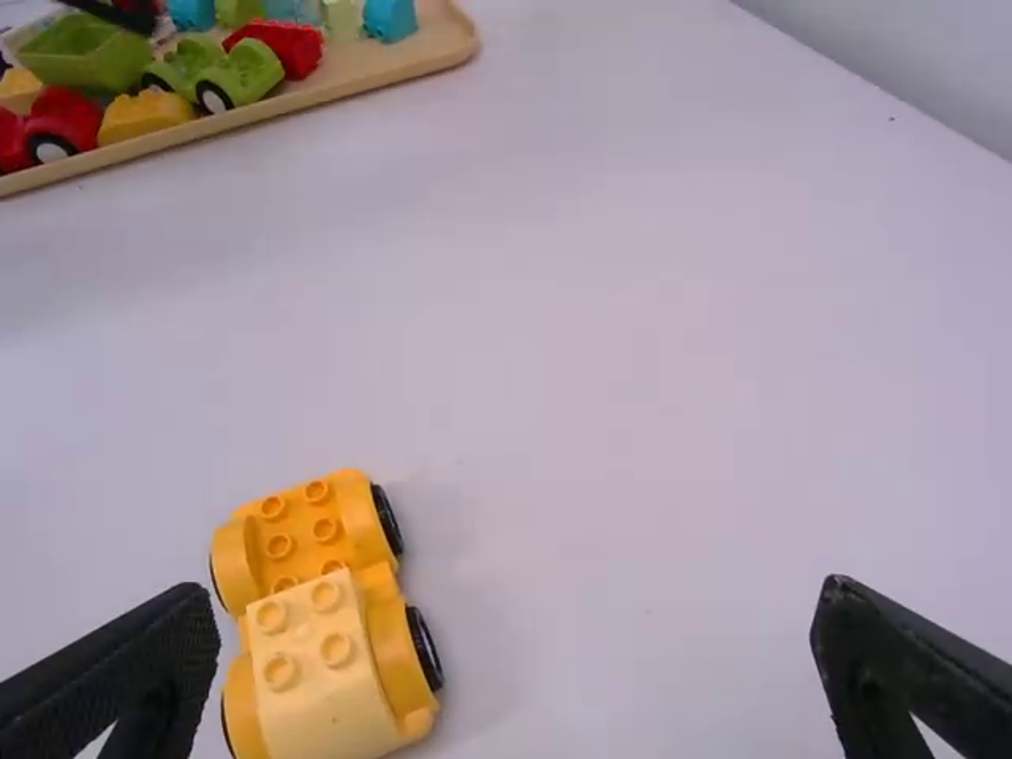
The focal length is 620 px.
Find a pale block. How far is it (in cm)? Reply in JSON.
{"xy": [318, 682], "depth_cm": 16.8}
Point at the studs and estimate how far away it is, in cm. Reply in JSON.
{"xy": [328, 595], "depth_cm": 18.2}
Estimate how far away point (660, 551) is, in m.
0.222
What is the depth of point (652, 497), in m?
0.235
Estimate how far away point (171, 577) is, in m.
0.231
